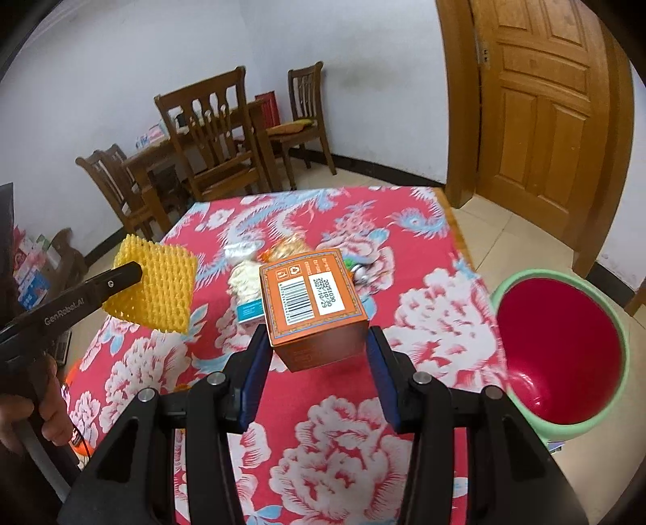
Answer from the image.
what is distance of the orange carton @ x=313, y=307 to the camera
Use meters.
0.107 m.
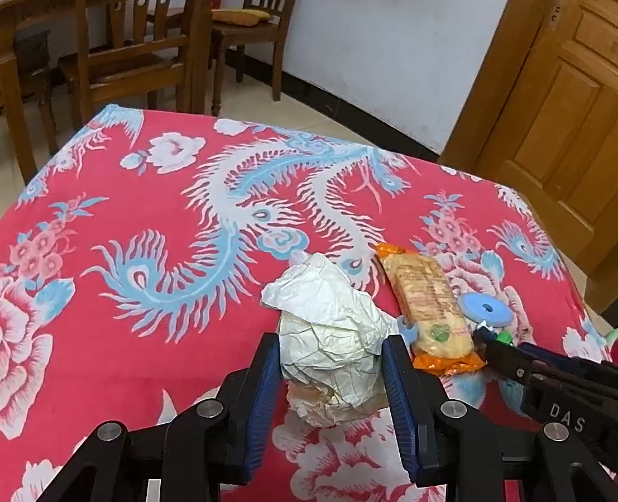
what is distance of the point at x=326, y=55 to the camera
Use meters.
1.493 m.
